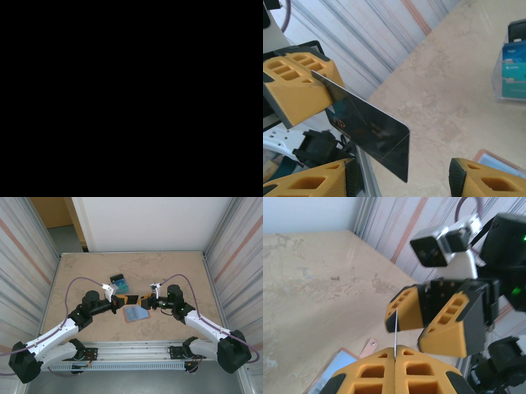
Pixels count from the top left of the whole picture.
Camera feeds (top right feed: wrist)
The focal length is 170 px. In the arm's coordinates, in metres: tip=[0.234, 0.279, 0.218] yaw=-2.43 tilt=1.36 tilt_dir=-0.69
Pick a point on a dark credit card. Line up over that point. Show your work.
Dark credit card: at (372, 129)
Going straight down, the gripper lands at: (404, 166)
Gap right in the image ~ -0.011 m
Gap up in the image ~ 0.018 m
Image right, in the arm's axes = (cos(yaw), sin(yaw)) = (cos(-2.43), sin(-2.43)) = (-0.757, -0.653)
Image up, in the arm's axes = (-sin(yaw), cos(yaw)) = (0.653, -0.757)
Move = gap right * image right + gap up * image up = -0.011 * (-0.757, -0.653) + 0.018 * (0.653, -0.757) = (0.020, -0.006) m
New position = tip + move = (0.234, 0.279) + (0.020, -0.006) = (0.254, 0.273) m
Distance to move = sqrt(0.020**2 + (-0.006)**2) = 0.021 m
Already lined up (within 0.02 m)? 0.021 >= 0.02, so no
